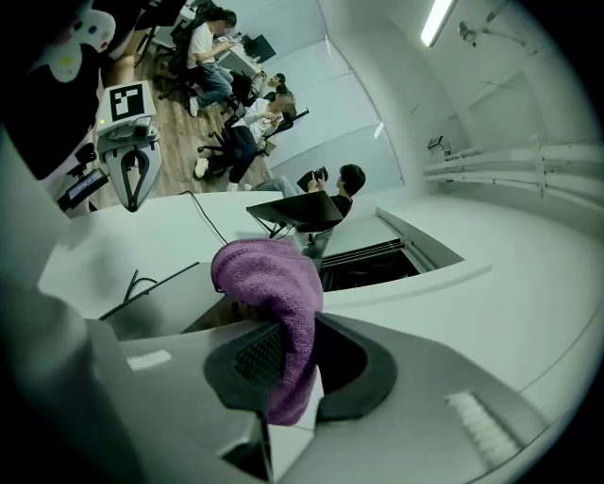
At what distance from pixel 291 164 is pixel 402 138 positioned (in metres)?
2.22

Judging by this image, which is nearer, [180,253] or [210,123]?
[180,253]

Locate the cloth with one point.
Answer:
(275, 293)

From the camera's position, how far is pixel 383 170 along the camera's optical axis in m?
2.28

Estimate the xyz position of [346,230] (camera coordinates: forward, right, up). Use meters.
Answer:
(2.320, 0.754, 0.197)

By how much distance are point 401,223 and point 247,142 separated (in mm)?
1856

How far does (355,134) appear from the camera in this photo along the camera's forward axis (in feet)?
7.17

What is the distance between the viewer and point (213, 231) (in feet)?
1.87

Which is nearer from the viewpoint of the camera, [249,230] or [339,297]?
[339,297]

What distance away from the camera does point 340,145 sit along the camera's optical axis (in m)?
2.33

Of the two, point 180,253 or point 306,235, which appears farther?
point 306,235

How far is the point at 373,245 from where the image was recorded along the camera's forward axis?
1438 millimetres

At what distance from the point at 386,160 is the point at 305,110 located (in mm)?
1681

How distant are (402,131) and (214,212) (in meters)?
3.19

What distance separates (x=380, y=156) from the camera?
220.1cm

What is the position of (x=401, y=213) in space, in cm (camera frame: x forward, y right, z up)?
(159.2, 127.5, 36.8)

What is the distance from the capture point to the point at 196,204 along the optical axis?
0.51m

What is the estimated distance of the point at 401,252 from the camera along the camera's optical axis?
3.887ft
